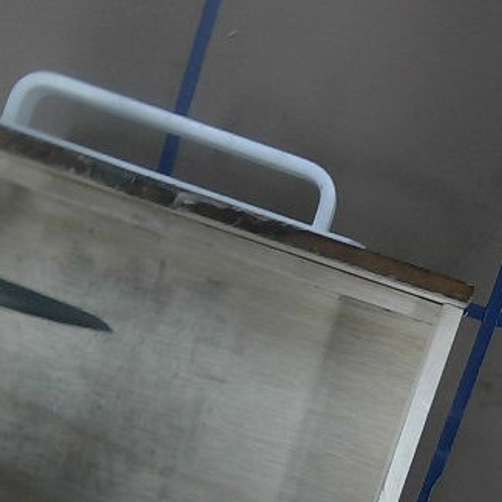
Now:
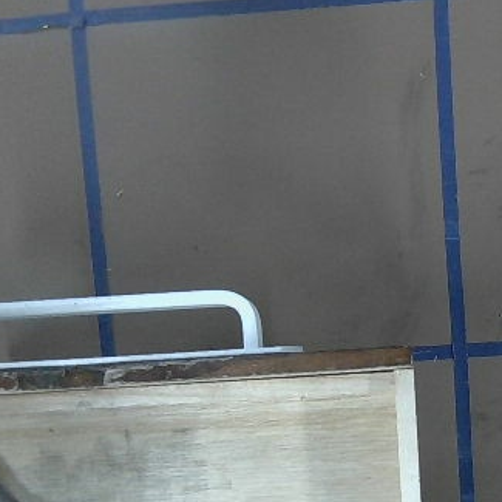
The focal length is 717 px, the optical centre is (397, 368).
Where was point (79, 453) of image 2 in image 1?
[110, 264]
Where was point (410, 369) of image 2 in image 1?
[460, 309]
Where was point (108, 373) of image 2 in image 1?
[181, 196]
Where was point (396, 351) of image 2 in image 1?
[458, 286]
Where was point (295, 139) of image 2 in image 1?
[421, 53]
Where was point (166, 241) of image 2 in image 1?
[258, 99]
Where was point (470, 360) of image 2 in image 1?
[497, 329]
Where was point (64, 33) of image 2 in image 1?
out of view
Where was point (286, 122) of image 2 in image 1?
[419, 33]
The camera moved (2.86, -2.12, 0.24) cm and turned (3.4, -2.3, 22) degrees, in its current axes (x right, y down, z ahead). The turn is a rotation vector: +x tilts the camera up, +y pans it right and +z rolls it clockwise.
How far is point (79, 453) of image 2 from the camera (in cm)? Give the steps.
Same point in image 1: (110, 264)
Lens distortion: small
With the camera's turn undone = (110, 264) rotated by (-3.4, 2.3, -22) degrees = (133, 415)
Shift in x = 133 - 79 = 54 px
Pixels from centre = 133 - 397 = -264 px
Depth = (focal length * move right - pixels from centre * move ahead) / shift = (717 * 2.86 - (-264) * 0.24) / 54 = (2050.62 - (-63.36)) / 54 = 2113.98 / 54 = 39.1 cm
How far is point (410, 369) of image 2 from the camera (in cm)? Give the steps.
Same point in image 1: (460, 309)
Lens distortion: small
With the camera's turn undone = (460, 309) rotated by (-3.4, 2.3, -22) degrees = (469, 326)
Shift in x = 469 - 410 = 59 px
Pixels from centre = 469 - 397 = 72 px
Depth = (focal length * move right - pixels from centre * move ahead) / shift = (717 * 2.86 - 72 * 0.24) / 59 = (2050.62 - 17.28) / 59 = 2033.34 / 59 = 34.5 cm
